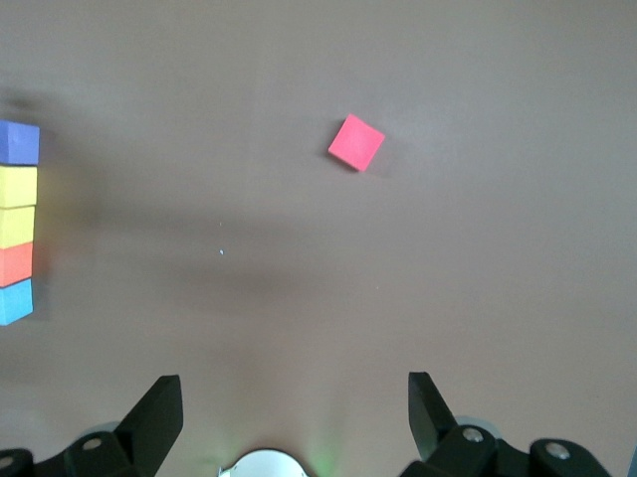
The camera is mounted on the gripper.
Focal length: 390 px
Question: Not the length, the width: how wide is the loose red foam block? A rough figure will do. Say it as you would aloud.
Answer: Sixty-four millimetres.

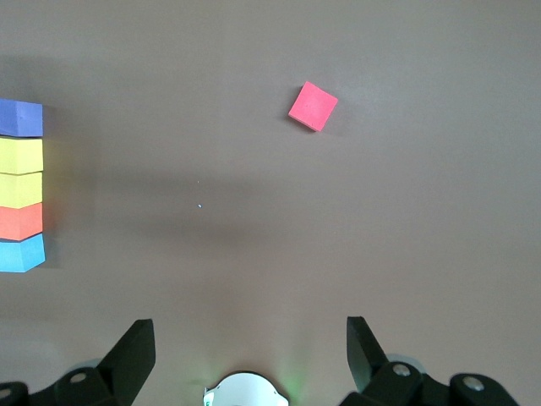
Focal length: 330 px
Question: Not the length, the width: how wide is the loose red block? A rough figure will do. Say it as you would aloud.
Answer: Sixty-one millimetres.

